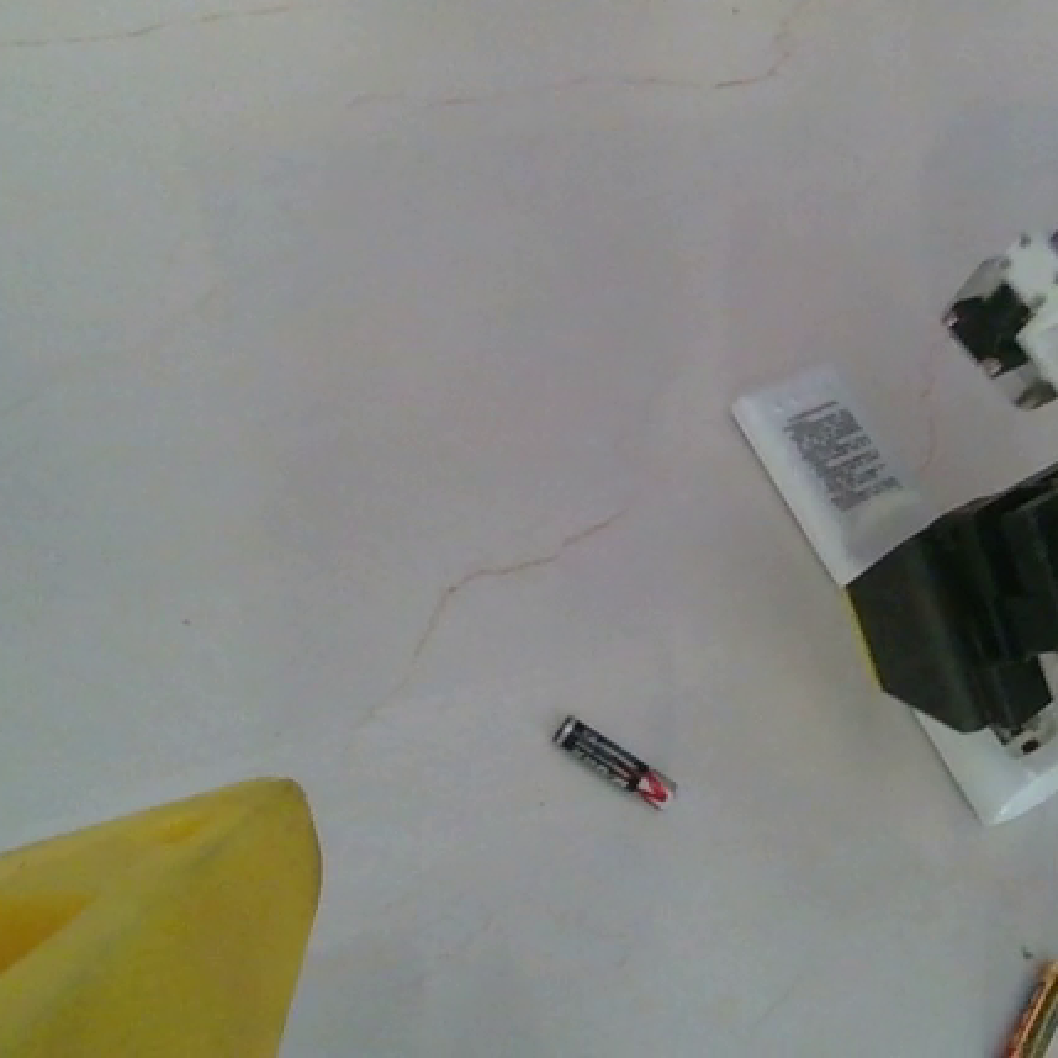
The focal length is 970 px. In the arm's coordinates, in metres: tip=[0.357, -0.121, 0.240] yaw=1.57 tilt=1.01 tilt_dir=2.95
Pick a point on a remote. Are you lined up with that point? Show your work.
Remote: at (829, 462)
Going straight down, the gripper lands at: (474, 963)
Error right in the image ≈ 0.116 m
Error up in the image ≈ 0.172 m
Image right, in the arm's axes = (cos(yaw), sin(yaw)) = (cos(1.57), sin(1.57)) = (0.001, 1.000)
Image up, in the arm's axes = (-sin(yaw), cos(yaw)) = (-1.000, 0.001)
Move = error right × image right + error up × image up = 0.116 × (0.001, 1.000) + 0.172 × (-1.000, 0.001) = (-0.172, 0.116) m
New position = tip + move = (0.357, -0.121) + (-0.172, 0.116) = (0.185, -0.005) m
Distance to move = √((-0.172)² + 0.116²) = 0.207 m
Lined up (within 0.02 m)? 0.207 ≥ 0.02, so no
